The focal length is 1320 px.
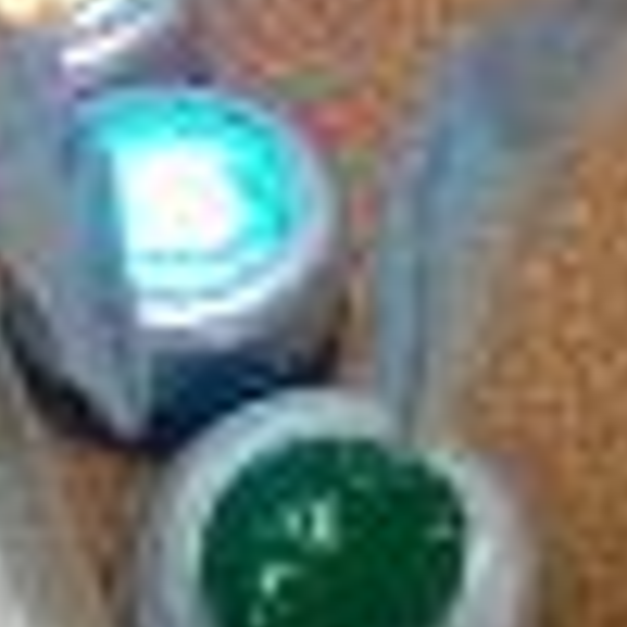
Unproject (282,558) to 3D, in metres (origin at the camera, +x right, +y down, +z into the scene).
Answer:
(-0.005, 0.038, 0.201)

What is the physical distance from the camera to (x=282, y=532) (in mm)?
203

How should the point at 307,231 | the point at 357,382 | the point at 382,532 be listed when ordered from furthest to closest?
1. the point at 357,382
2. the point at 307,231
3. the point at 382,532

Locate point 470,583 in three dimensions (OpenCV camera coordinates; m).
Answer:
(0.025, 0.042, 0.205)

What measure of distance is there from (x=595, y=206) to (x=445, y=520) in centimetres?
12.0

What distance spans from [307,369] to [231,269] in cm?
3.0

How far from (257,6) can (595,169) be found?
9.8 centimetres

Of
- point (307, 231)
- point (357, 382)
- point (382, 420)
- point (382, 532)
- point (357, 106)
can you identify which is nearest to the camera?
point (382, 532)

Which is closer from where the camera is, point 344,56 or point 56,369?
point 56,369

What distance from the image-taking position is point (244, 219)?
0.245m

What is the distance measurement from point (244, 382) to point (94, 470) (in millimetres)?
37

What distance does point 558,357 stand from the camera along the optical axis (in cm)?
27.6

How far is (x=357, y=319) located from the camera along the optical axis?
0.281 metres

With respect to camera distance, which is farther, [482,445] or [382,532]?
[482,445]

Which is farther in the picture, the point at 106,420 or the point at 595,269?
the point at 595,269

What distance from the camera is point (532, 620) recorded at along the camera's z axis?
209mm

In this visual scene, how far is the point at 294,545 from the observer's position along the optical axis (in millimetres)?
201

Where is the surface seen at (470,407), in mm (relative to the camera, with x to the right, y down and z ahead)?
(32, 19, 268)

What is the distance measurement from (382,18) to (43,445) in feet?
0.486

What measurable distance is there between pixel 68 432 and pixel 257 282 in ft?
0.175

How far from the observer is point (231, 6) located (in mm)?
344

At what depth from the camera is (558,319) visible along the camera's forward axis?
11.11 inches

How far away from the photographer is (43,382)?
260 millimetres
